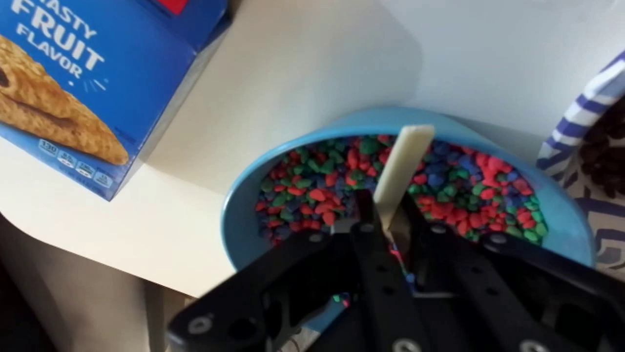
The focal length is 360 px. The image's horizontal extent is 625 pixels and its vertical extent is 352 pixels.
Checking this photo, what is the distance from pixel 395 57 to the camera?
174 mm

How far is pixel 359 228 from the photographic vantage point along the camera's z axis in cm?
12.8

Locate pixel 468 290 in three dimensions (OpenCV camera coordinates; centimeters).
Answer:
(3.8, 2.8, 9.0)

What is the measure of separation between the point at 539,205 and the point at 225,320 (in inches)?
5.84

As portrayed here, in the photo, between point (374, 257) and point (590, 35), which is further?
point (590, 35)

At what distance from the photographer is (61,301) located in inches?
48.13

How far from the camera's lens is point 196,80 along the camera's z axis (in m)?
0.205

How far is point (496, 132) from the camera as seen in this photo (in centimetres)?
18.9

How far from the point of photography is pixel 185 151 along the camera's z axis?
0.250 meters

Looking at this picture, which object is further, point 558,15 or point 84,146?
point 84,146

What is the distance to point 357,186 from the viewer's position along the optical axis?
18.4 centimetres

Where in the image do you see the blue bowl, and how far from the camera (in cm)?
(239, 219), 19.0 cm

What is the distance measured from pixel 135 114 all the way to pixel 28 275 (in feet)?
4.287

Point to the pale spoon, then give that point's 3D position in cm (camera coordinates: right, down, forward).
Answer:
(404, 164), at (3.4, -0.5, 13.7)

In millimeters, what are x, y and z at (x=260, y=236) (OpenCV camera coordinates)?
(-33, 36, 218)

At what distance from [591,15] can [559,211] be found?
0.081 m

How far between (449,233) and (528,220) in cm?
7.0

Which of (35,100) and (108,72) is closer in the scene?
(108,72)

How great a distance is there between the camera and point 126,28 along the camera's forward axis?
0.486 ft
